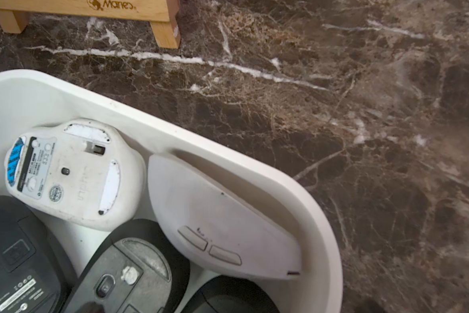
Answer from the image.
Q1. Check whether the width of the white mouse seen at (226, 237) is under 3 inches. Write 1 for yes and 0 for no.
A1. 1

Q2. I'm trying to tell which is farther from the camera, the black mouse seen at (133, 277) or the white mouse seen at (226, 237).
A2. the black mouse

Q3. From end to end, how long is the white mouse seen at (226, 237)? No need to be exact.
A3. 3 inches

